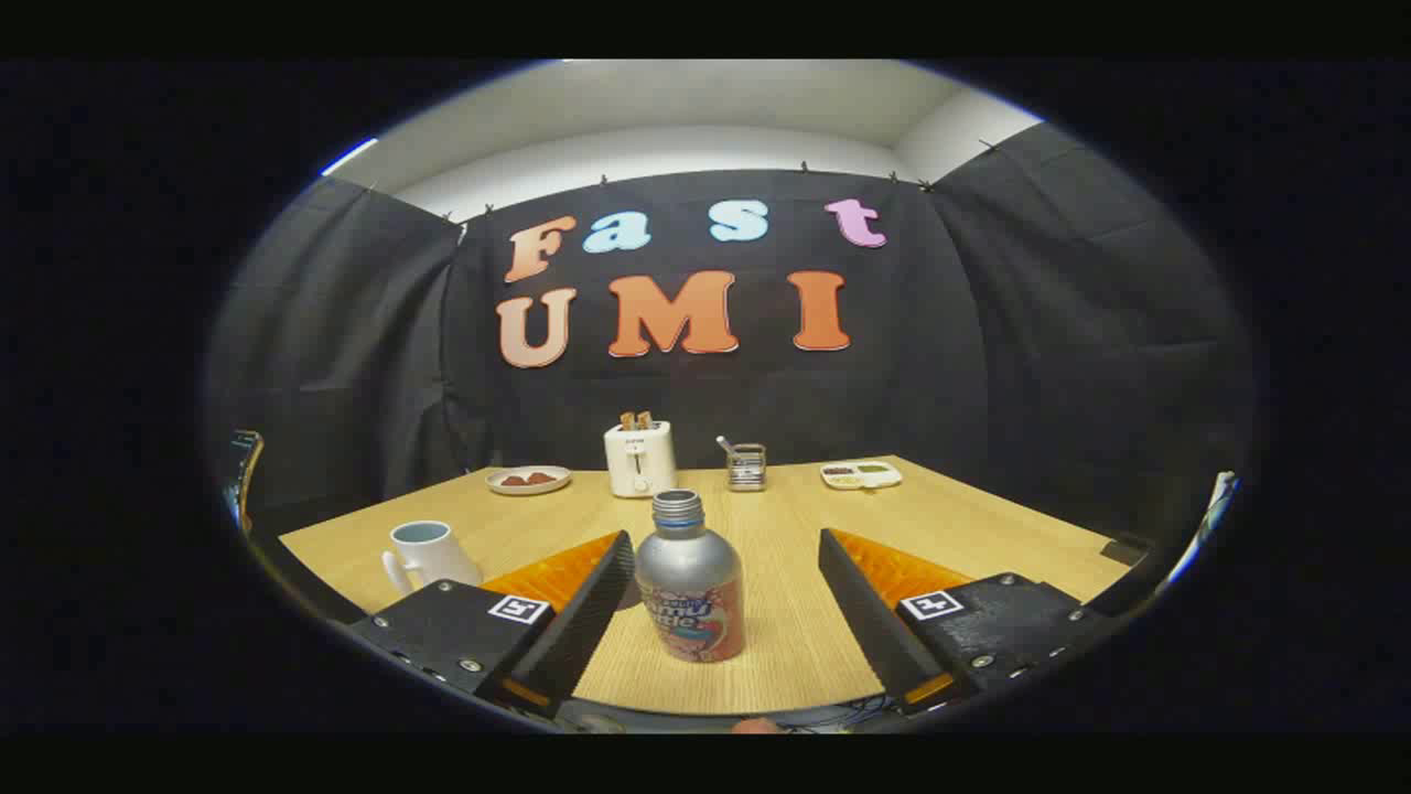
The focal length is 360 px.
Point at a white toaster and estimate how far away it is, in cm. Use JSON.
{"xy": [638, 458], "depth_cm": 66.5}
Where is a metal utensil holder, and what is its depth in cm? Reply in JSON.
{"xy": [746, 467], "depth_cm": 68.8}
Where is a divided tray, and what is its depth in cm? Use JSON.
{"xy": [860, 474], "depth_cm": 65.9}
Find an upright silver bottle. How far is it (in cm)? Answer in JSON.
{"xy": [689, 581], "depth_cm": 17.8}
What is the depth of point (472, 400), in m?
0.963
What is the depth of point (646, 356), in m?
0.937
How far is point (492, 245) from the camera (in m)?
0.935
